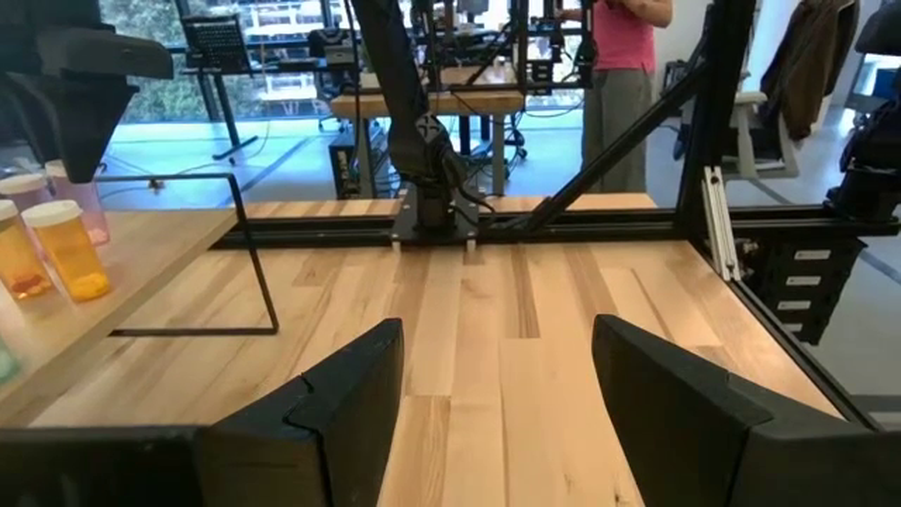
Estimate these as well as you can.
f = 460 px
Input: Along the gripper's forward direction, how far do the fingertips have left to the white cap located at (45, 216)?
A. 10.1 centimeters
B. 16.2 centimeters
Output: B
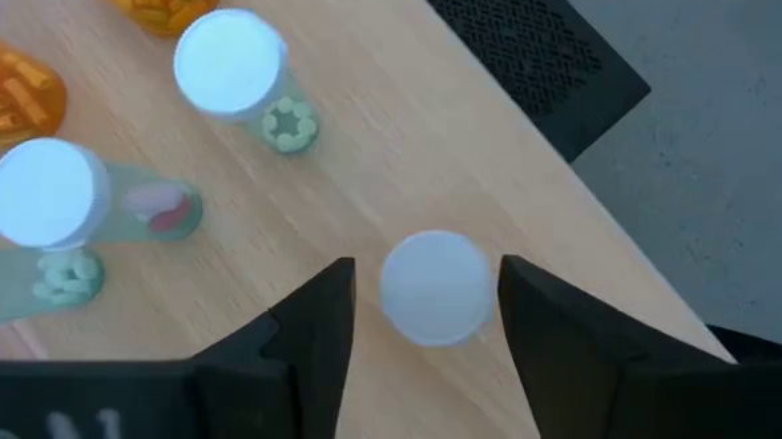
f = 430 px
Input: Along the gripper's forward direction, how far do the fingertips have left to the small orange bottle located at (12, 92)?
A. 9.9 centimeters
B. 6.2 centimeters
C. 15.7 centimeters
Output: B
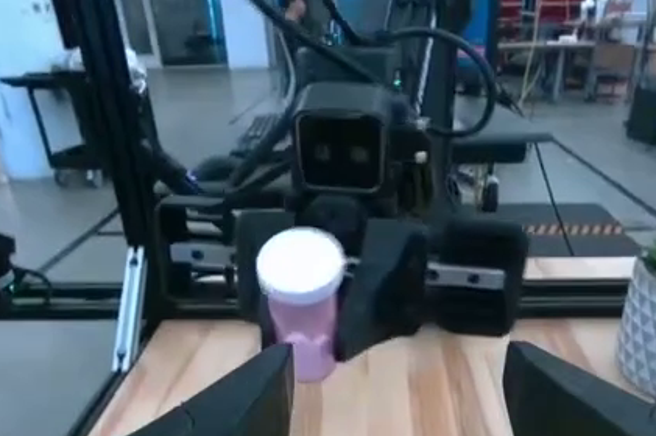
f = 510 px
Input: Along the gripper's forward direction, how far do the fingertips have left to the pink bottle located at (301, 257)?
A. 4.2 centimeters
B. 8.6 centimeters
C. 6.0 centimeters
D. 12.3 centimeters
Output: C
